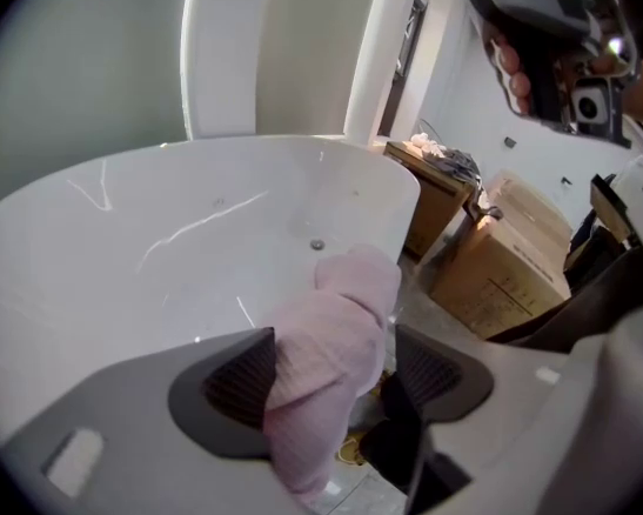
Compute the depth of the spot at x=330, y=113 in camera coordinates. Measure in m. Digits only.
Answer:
0.895
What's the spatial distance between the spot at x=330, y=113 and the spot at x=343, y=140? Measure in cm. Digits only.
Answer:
20.7
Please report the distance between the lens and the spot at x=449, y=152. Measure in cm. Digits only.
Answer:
64.8
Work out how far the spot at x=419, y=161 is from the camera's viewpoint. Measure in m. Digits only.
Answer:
0.642
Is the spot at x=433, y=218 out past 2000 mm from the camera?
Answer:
No
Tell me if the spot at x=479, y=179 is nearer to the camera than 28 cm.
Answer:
No
